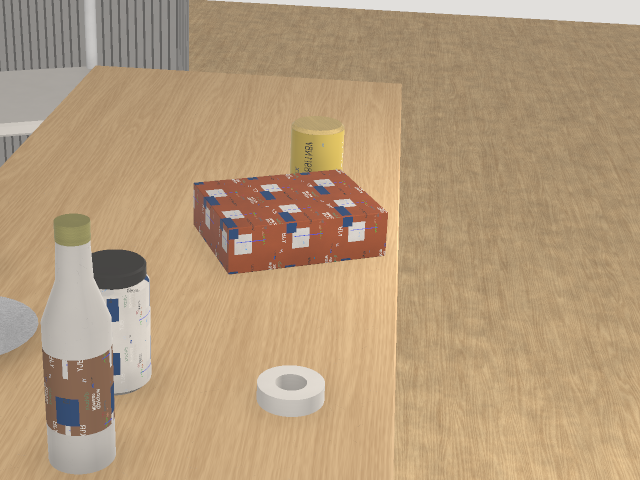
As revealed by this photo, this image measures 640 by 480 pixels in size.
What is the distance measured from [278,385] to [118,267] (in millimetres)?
199

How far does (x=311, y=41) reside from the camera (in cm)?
517.1

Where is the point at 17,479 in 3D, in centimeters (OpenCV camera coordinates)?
(-26.5, 21.0, 103.4)

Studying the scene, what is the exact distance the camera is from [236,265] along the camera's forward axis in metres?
1.43

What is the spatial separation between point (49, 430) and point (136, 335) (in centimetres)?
14.3

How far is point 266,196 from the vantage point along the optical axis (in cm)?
151.1

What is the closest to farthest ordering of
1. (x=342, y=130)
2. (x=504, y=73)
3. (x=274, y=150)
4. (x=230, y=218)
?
(x=230, y=218) < (x=342, y=130) < (x=274, y=150) < (x=504, y=73)

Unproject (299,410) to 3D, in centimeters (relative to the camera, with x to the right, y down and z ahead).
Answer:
(-2.0, 16.5, 114.4)

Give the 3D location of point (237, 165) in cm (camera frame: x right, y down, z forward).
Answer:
(-12.5, -11.3, 178.8)

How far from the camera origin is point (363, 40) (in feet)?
17.15

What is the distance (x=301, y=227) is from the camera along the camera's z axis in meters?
1.44

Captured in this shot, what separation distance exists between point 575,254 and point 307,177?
1.74 m

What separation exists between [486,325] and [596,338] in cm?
25.3

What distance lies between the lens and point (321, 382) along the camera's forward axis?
1.17 metres

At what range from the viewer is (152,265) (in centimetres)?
144.9

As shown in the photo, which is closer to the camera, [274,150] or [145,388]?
[145,388]

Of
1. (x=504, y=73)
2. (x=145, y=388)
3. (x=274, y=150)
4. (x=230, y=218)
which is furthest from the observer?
(x=504, y=73)

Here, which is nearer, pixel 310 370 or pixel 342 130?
pixel 310 370

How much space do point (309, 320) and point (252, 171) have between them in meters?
0.48

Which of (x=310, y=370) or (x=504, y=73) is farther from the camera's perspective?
(x=504, y=73)

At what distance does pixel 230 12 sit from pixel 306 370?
4.61 meters

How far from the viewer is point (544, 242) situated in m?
3.23

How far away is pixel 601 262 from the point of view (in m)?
3.12
